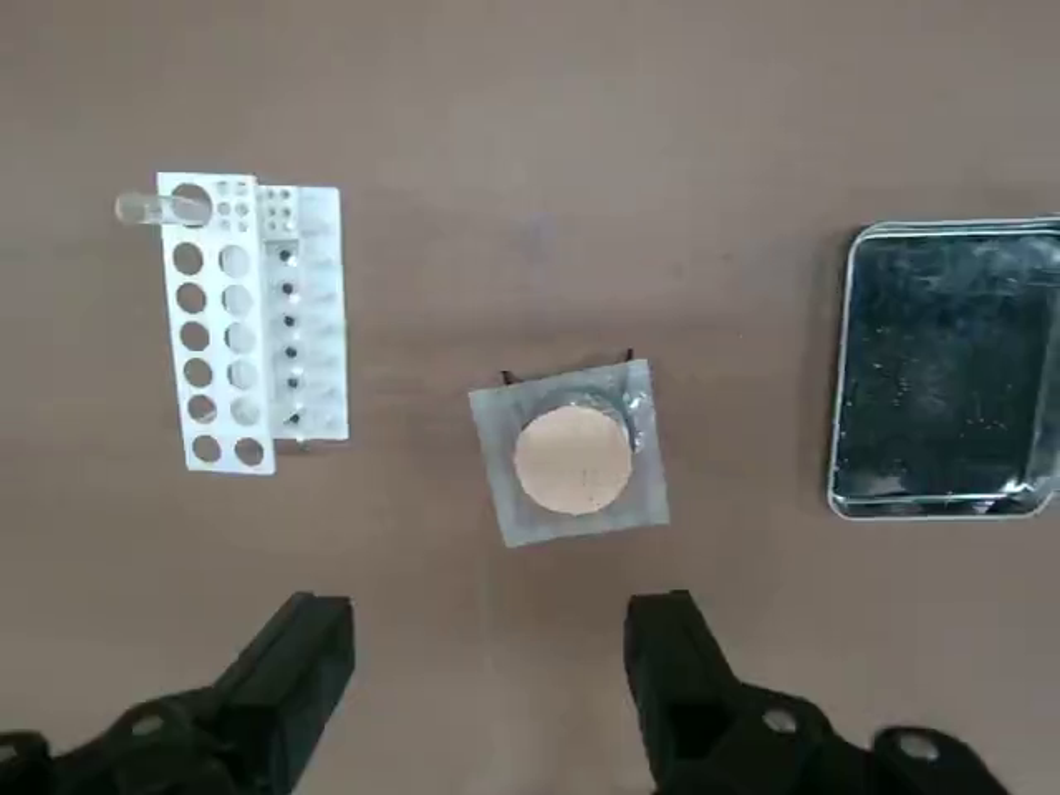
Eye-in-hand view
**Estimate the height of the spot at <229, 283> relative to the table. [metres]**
0.095

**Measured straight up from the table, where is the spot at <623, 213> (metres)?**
0.000

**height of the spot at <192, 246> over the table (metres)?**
0.094

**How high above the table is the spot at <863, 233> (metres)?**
0.018

